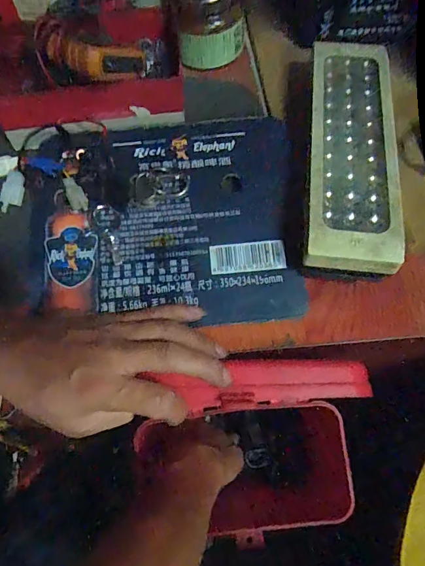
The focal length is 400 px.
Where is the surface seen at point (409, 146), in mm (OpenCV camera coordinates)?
(192, -133, 393)

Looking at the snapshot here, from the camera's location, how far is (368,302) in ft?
1.105

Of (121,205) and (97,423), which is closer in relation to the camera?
(97,423)

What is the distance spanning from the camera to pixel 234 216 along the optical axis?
1.151 feet

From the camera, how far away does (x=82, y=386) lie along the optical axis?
264 millimetres

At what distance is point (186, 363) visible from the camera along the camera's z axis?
0.271 metres

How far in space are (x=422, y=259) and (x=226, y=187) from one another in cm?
18.0

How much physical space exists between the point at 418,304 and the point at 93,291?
0.269m

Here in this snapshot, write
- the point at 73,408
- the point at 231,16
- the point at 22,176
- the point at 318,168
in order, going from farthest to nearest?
the point at 231,16 > the point at 22,176 > the point at 318,168 > the point at 73,408

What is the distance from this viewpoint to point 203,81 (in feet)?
1.513

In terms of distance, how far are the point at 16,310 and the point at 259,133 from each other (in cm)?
26.1

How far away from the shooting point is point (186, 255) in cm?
34.2

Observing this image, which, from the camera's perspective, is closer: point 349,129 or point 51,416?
point 51,416

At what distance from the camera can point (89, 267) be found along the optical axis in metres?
0.342

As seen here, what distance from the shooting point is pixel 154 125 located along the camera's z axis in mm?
384

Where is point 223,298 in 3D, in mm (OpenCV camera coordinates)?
(9, 13, 330)

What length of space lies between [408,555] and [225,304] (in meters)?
0.283

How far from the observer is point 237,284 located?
1.093 feet

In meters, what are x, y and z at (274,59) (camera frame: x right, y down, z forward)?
(0.070, -0.253, 0.456)

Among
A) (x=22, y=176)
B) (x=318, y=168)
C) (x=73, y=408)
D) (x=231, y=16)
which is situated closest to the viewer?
(x=73, y=408)

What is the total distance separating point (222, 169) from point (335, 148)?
0.319ft

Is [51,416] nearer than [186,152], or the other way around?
[51,416]

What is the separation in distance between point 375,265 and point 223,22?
0.988ft
